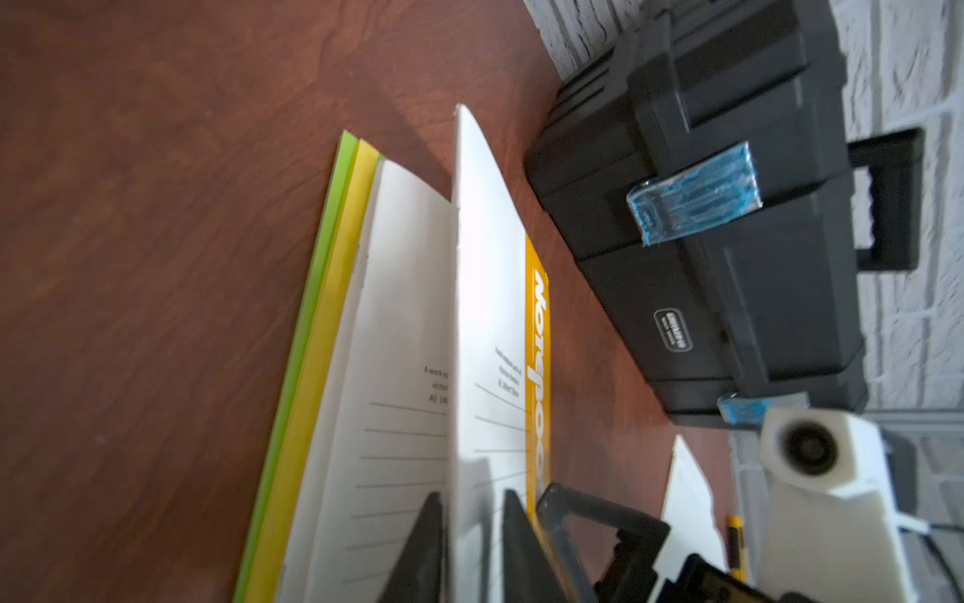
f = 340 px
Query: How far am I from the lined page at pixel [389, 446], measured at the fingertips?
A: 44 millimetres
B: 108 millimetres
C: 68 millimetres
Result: A
